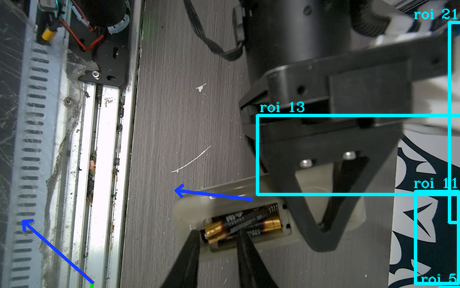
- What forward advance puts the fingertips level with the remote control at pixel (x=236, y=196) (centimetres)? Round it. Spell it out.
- Two centimetres.
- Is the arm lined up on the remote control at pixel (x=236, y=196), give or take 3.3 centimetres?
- Yes.
